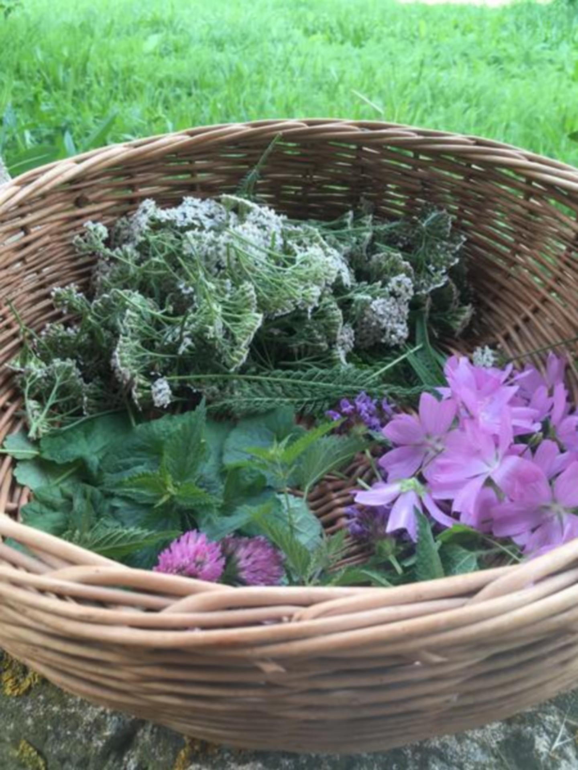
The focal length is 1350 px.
the white yarrow flower cluster at (386, 316) distance from lens - 77 cm
d(the cut herb bundle at (243, 313), the pink mallow flower at (403, 504)) - 15 cm
the cut herb bundle at (243, 313) depth estimate - 72 cm
camera proximity the dried white blossom at (194, 214) vs the green nettle leaf at (119, 540) - The green nettle leaf
measured depth of the pink mallow flower at (403, 504) - 63 cm
sensor-to-point at (504, 552) distance - 63 cm
